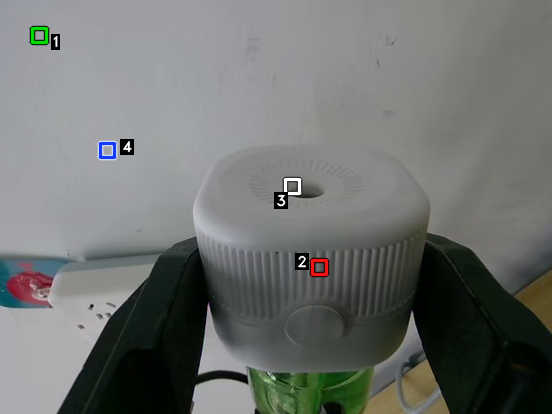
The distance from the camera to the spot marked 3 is 8.5 centimeters.
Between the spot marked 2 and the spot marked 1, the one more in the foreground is the spot marked 2.
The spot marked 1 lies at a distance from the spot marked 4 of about 5.7 centimeters.
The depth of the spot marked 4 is 17.9 centimeters.
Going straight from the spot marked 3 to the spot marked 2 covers 2.5 centimeters.
